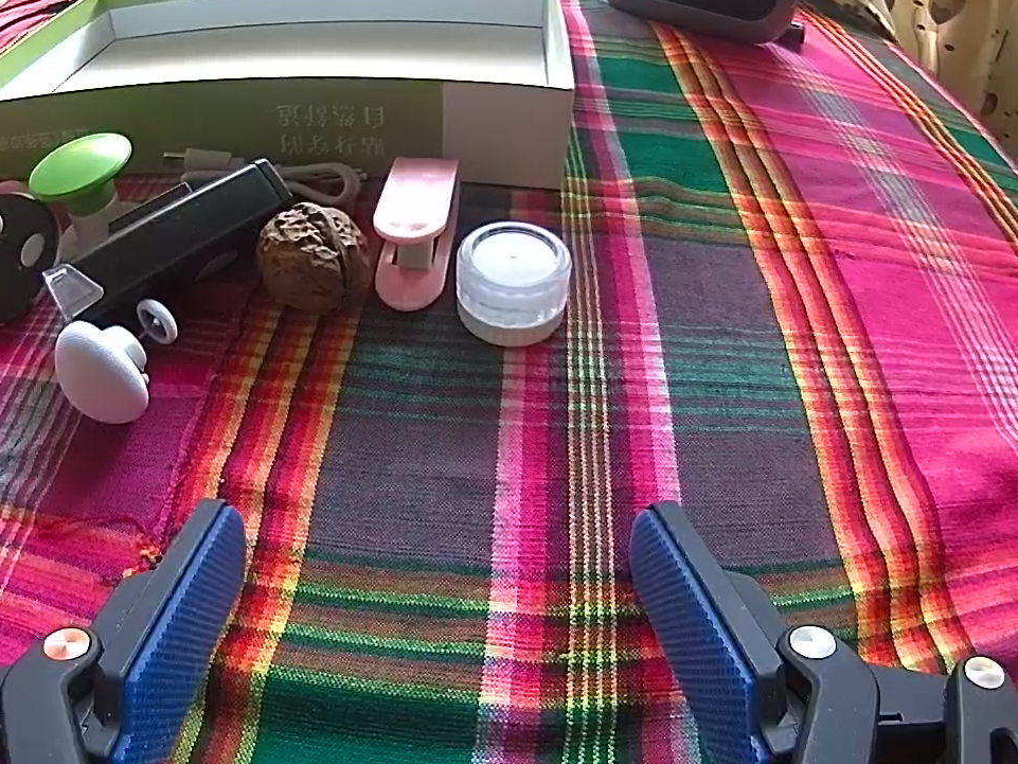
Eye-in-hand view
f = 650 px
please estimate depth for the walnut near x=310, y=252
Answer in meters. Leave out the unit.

0.148

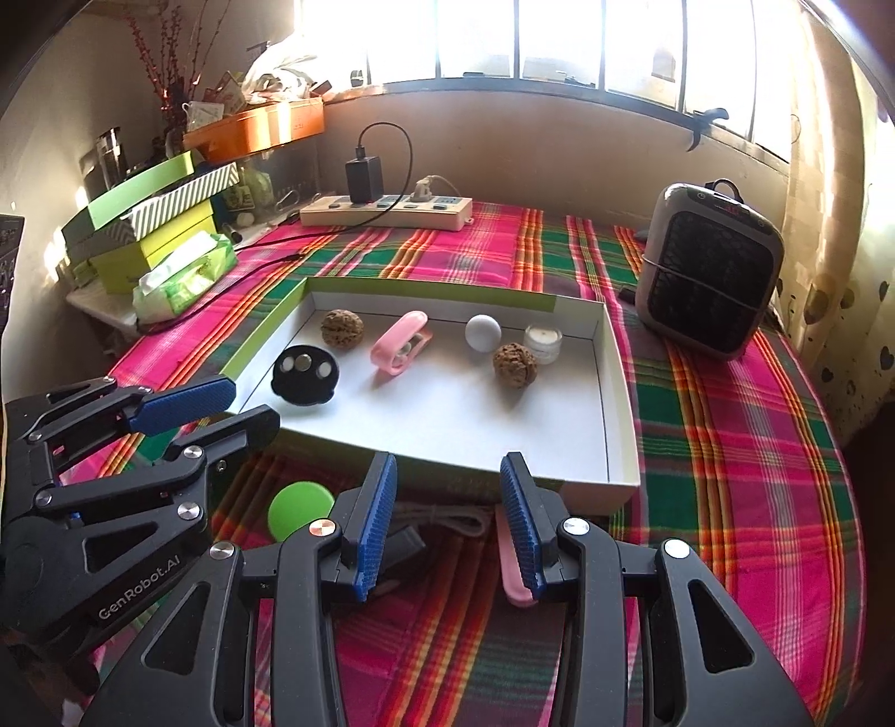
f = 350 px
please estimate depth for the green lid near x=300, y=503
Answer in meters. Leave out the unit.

0.137

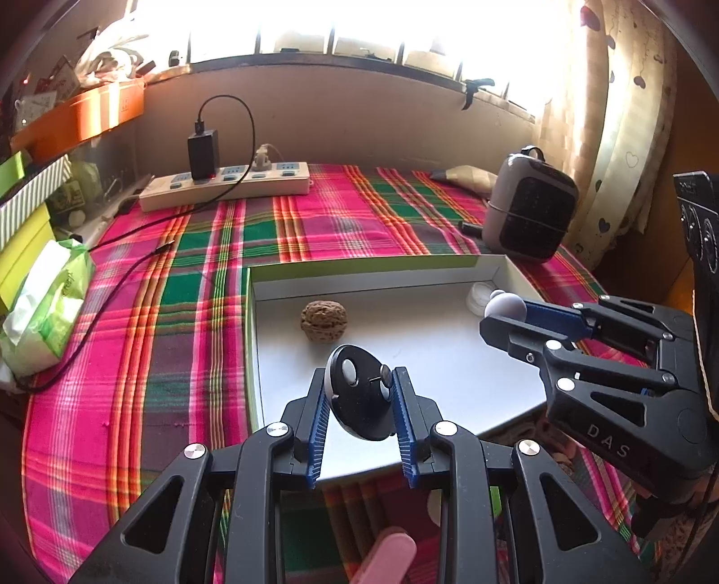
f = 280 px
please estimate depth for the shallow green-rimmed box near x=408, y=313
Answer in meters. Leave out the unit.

0.223

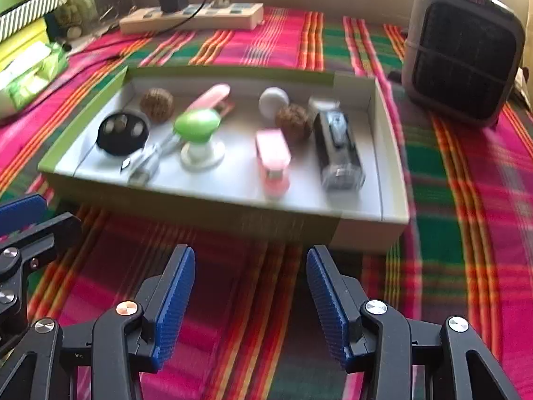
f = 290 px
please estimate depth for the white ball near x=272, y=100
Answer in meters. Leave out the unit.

0.228

